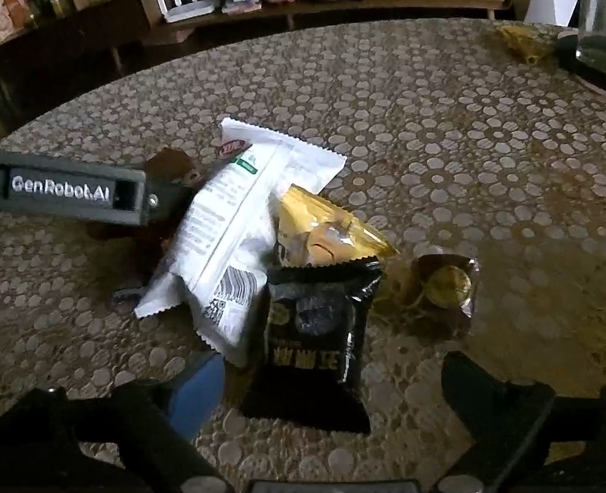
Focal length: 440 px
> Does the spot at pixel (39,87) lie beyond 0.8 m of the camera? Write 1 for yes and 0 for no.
1
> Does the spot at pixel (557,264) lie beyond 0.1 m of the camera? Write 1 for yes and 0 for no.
1
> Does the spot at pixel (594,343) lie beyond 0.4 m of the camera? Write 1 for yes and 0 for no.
0
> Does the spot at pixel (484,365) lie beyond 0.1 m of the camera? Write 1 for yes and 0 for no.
1
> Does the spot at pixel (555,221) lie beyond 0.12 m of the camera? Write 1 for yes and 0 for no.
1
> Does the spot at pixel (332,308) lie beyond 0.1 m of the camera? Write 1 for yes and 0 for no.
1
